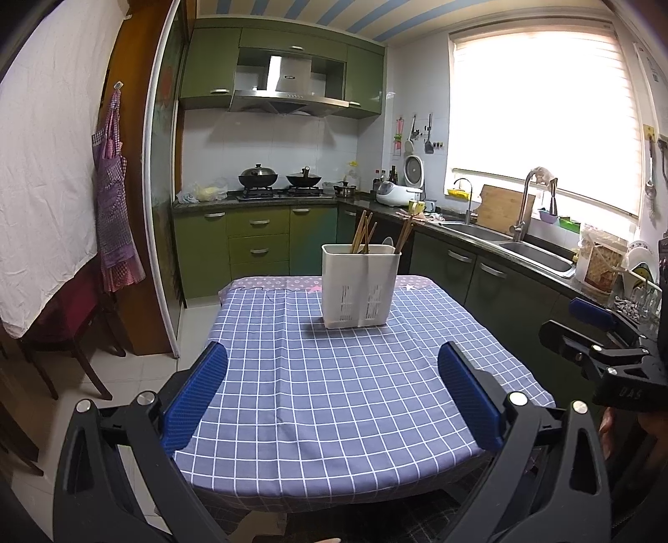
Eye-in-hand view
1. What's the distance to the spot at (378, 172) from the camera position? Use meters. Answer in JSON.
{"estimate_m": 2.091}
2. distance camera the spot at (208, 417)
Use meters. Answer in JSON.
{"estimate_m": 0.277}
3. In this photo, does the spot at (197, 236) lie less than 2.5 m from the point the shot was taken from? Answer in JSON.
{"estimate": true}
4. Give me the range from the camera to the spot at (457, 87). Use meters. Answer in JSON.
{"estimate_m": 1.346}
